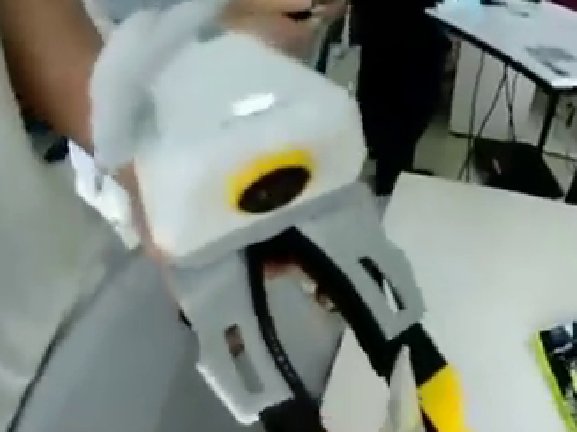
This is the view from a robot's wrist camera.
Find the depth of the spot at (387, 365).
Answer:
132 millimeters from the camera.
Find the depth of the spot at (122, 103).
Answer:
94 millimeters from the camera.
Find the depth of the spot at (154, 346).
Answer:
227 millimeters from the camera.
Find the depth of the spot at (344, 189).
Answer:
142 millimeters from the camera.
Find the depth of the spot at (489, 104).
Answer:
1593 millimeters from the camera.
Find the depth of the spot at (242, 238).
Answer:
128 millimeters from the camera.
